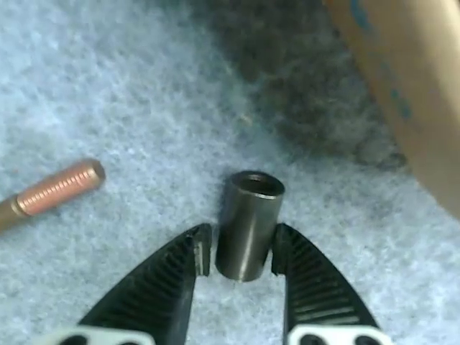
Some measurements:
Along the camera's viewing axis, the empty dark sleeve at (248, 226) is 103 millimetres out.
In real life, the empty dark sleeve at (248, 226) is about 38 millimetres long.
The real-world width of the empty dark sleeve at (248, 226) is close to 19 millimetres.
